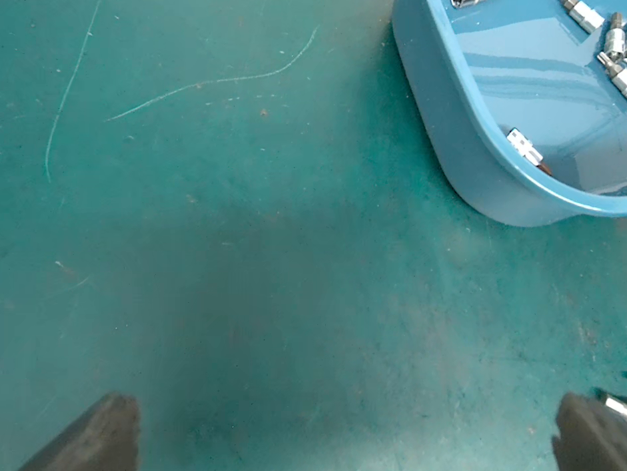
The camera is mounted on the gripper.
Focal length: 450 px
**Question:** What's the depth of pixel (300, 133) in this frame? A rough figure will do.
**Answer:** 209 millimeters.

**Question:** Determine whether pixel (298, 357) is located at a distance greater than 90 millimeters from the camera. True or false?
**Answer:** True.

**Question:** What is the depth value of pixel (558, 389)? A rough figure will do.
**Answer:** 194 millimeters.

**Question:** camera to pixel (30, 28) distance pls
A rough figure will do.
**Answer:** 209 millimeters.

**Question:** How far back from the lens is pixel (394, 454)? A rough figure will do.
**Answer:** 183 millimeters.

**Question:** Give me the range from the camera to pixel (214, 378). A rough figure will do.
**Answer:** 183 millimeters.

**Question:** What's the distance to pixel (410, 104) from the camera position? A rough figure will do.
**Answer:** 219 millimeters.

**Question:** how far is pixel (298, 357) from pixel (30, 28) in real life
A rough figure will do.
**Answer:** 186 millimeters.

